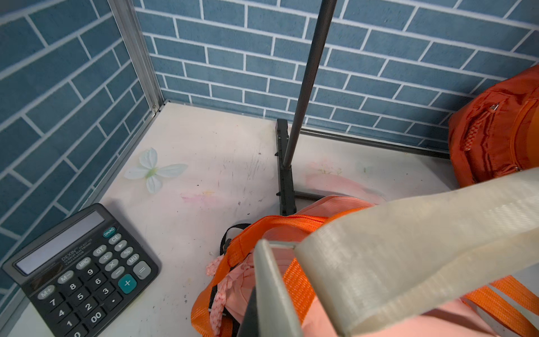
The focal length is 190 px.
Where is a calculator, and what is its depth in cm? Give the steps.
Pixel: (83, 270)
Edge pixels: (51, 229), (117, 315)
Size in the image = sqrt((117 - 51)^2 + (315 - 229)^2) = 108 px
True size: about 14.6 cm
Distance = focal length * true size / size in the image = 190 * 14.6 / 108 = 25.7 cm
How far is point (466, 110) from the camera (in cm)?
38.9
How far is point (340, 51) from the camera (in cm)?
39.3
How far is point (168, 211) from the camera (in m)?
0.34
